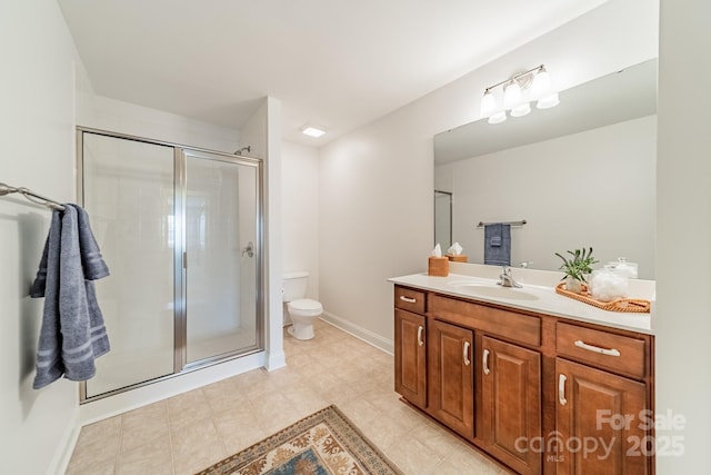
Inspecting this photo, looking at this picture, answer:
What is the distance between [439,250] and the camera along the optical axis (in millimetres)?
2039

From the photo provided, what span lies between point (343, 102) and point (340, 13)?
95cm

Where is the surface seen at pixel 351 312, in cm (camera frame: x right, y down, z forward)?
(-5, 91, 307)

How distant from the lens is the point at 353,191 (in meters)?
3.01

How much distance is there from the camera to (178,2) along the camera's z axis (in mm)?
1371

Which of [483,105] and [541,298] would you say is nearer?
[541,298]

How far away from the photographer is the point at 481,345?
134 centimetres

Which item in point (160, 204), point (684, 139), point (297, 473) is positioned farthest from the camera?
point (160, 204)

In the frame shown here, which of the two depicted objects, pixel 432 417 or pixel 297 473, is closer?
pixel 297 473

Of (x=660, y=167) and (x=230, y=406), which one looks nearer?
(x=660, y=167)

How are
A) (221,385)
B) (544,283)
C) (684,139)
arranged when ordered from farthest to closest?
(221,385) → (544,283) → (684,139)

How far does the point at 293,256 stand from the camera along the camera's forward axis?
343 centimetres

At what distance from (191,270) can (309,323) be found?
1350 millimetres

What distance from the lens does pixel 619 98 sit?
4.42ft

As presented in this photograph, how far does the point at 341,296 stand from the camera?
127 inches

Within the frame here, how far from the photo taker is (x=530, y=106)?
1.66 m

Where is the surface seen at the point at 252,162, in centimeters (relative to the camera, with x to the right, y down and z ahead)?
(-97, -70, 237)

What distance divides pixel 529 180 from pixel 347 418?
78.4 inches

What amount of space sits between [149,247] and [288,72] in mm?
2069

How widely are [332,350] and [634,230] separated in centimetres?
246

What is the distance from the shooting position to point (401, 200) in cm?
249

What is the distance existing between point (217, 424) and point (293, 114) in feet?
8.81

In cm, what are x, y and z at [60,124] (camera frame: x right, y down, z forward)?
(-164, -63, 139)
